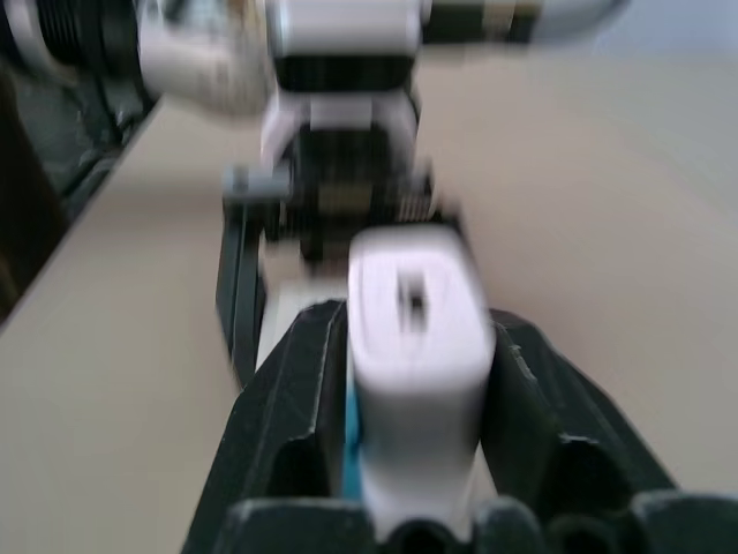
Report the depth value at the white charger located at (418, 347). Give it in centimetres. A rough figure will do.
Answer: 7 centimetres
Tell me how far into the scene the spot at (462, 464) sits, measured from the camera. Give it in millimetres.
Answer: 80 millimetres
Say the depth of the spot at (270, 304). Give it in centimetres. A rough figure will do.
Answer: 15 centimetres
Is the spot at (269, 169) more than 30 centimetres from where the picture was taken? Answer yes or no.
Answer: no
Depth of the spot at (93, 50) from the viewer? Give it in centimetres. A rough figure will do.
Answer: 22 centimetres
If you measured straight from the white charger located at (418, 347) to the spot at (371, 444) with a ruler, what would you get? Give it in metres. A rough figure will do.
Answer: 0.02 metres
